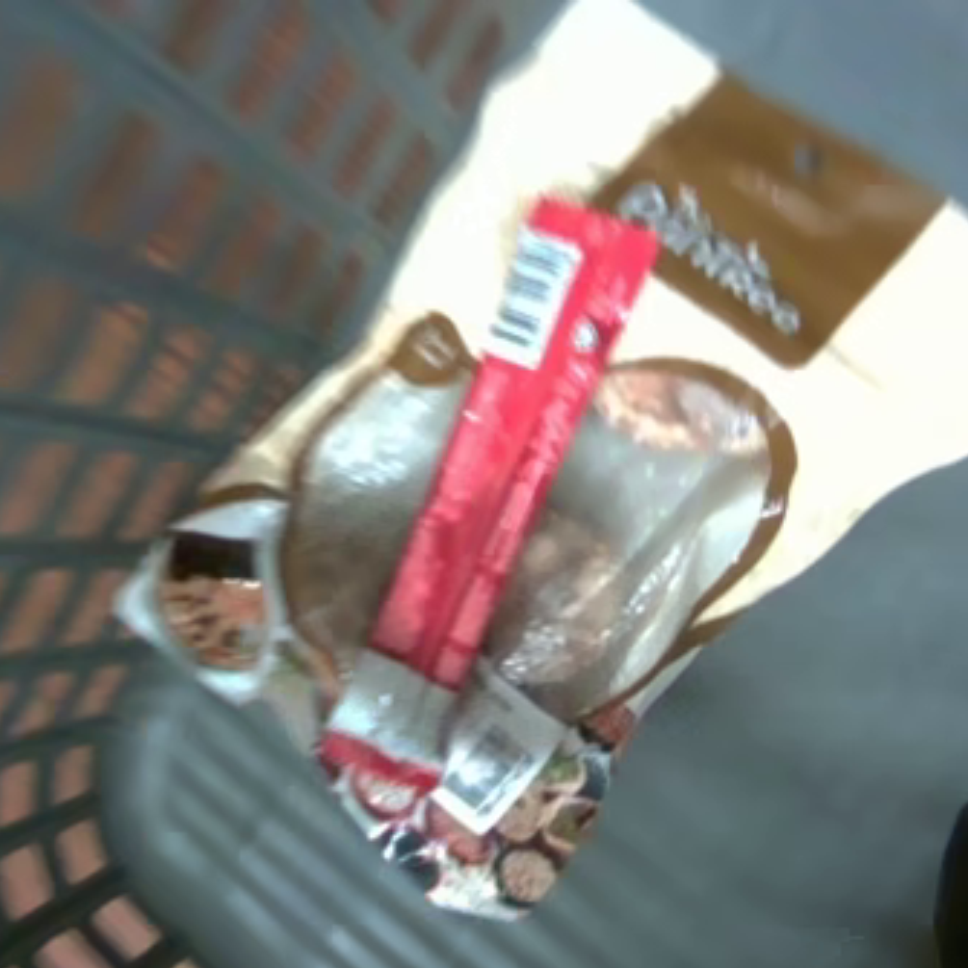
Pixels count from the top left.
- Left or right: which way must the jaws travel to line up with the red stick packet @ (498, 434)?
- Right
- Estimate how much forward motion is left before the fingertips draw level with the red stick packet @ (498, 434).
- Approx. 15.7 cm
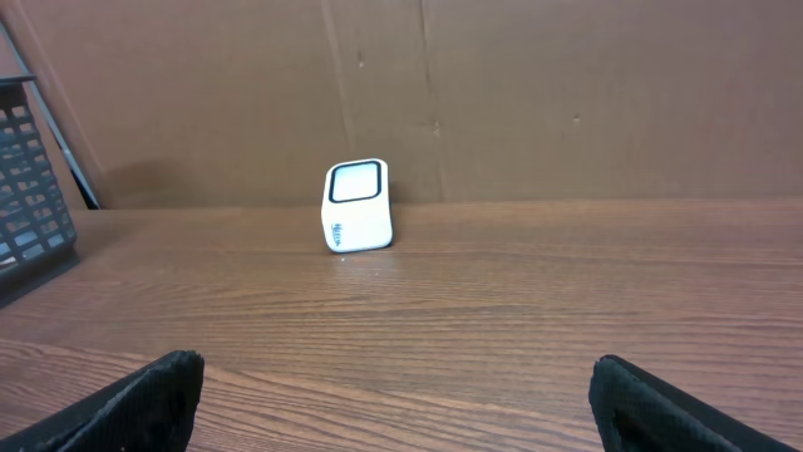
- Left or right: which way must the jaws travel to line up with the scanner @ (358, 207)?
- Left
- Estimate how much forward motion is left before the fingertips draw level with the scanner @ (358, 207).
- Approx. 41.2 cm
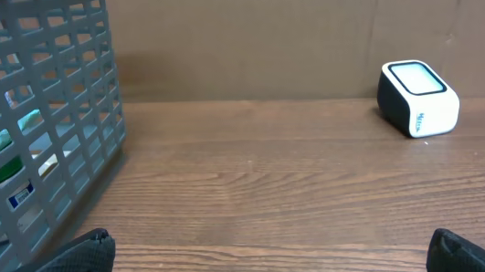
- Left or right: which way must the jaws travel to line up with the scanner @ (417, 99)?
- Right
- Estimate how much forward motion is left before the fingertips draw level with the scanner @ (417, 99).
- Approx. 35.9 cm
